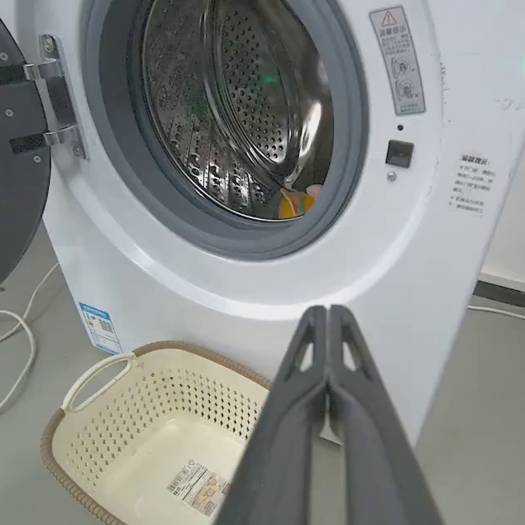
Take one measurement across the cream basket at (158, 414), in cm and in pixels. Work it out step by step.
Real span ≈ 25.8 cm
Opposite edges: (106, 524), (191, 345)
Apparent span = sqrt((191 - 106)^2 + (524 - 345)^2) = 198 px
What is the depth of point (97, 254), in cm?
59.4
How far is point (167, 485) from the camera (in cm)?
58.7
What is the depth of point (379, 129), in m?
0.361
